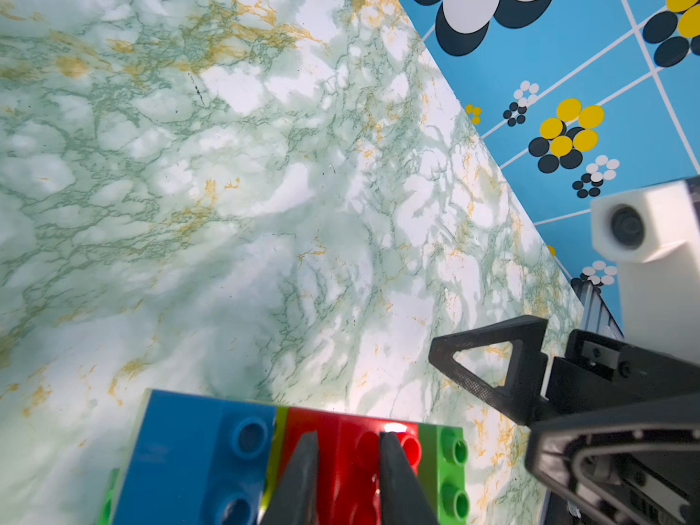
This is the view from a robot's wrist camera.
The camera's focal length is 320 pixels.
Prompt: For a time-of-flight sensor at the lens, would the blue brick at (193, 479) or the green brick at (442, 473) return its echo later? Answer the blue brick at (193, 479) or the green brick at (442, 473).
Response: the green brick

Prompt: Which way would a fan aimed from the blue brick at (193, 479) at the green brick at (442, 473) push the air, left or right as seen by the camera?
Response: right

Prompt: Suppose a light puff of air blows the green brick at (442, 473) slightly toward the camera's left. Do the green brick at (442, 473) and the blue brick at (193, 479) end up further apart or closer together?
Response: closer together

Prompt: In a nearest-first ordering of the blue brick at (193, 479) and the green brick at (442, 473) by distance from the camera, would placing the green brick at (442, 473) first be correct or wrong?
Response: wrong

